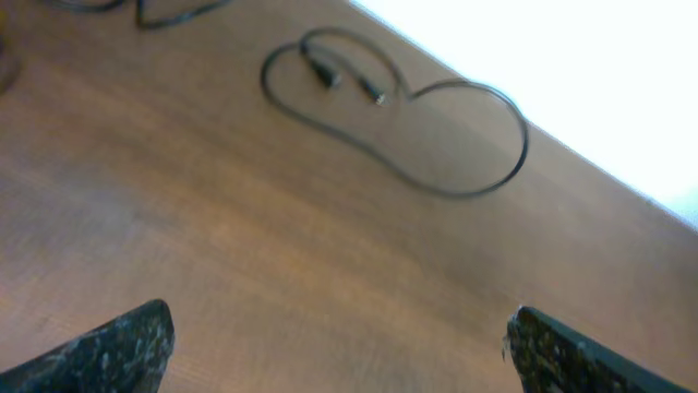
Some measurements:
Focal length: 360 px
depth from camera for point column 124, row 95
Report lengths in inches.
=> It's roughly 12 in from the lens.
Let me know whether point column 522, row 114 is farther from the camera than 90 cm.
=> no
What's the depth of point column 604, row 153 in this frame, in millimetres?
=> That's 676 mm.
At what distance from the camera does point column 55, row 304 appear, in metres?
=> Maybe 0.22 m.
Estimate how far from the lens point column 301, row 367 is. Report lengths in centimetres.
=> The camera is 26 cm from point column 301, row 367.
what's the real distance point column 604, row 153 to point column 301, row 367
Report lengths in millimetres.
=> About 704 mm.
